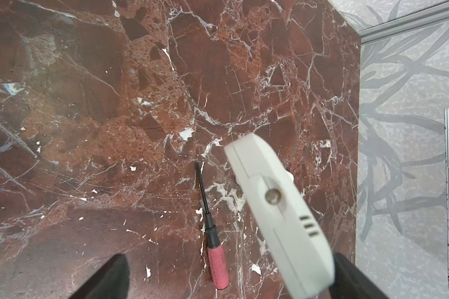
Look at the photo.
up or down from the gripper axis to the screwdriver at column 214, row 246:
Down
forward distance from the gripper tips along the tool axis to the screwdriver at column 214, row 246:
6.2 inches
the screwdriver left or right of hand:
Left
